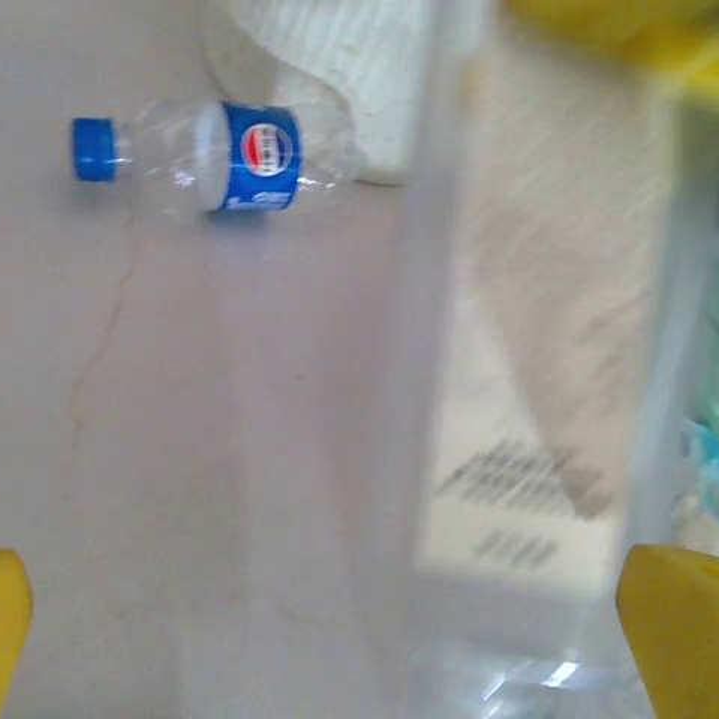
[request] For a person facing the camera, which one is on their right, the blue cap at (x=93, y=135) or the blue-labelled bottle at (x=213, y=156)?
[reply] The blue cap
[request] To make space for a caption beside the blue-labelled bottle at (x=213, y=156), away from the blue cap at (x=93, y=135), should the image be padded on the right or left edge?
[reply] Right
